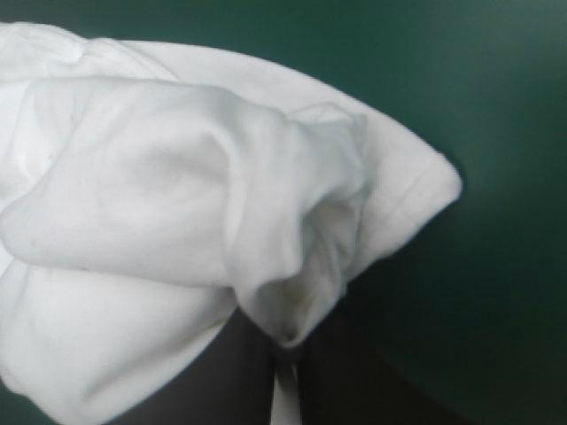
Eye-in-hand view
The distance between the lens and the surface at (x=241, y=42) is 13 cm.
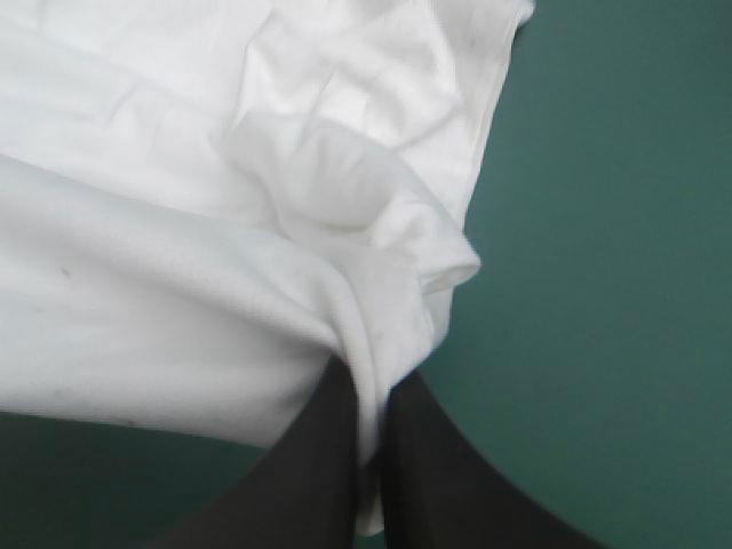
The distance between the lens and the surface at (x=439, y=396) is 26 cm.
